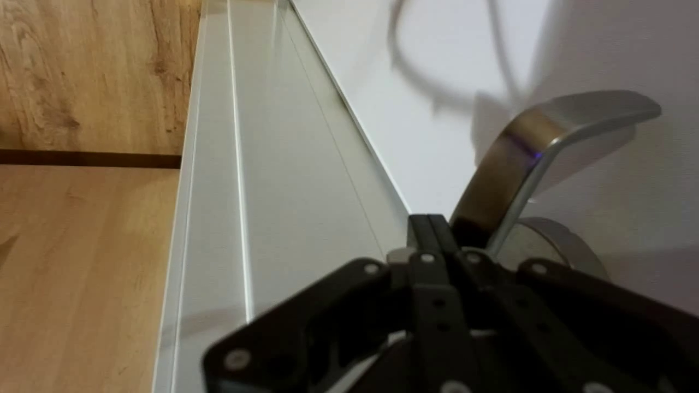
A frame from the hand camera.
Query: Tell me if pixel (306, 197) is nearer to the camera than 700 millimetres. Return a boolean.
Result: true
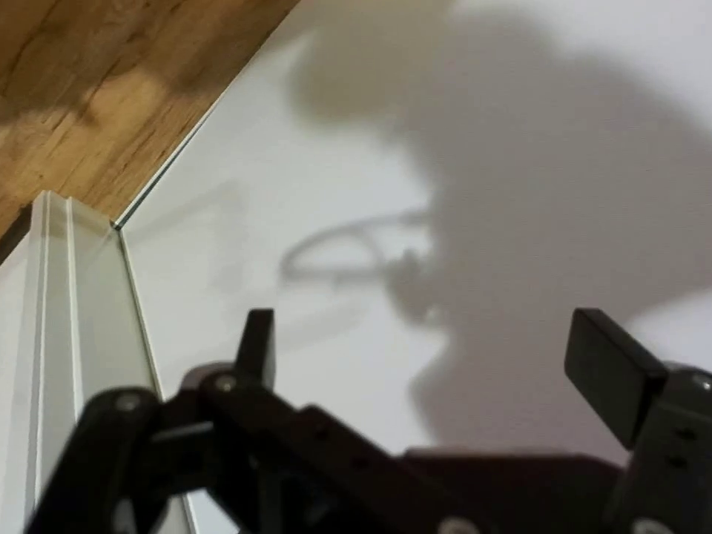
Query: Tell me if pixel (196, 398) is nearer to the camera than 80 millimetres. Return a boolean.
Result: false
